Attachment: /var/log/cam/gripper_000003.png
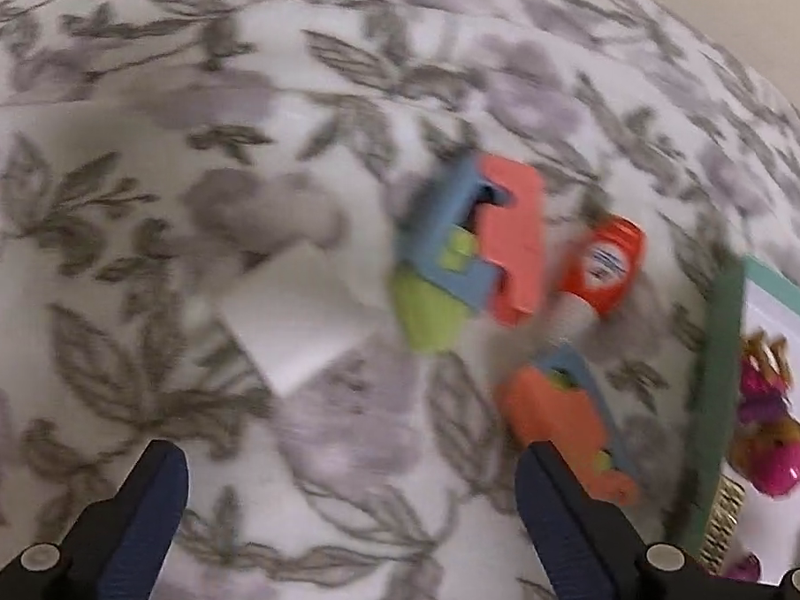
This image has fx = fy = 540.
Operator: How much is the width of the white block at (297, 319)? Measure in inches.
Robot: 1.6 inches
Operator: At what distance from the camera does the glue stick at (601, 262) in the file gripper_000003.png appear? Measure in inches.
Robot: 8.6 inches
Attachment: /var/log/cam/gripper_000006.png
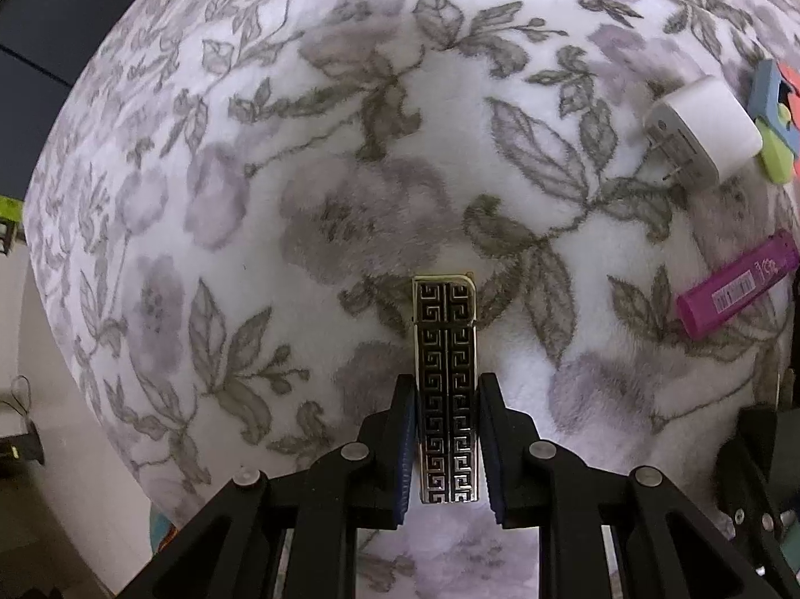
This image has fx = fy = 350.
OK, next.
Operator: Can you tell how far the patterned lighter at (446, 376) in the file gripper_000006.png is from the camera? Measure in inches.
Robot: 4.3 inches
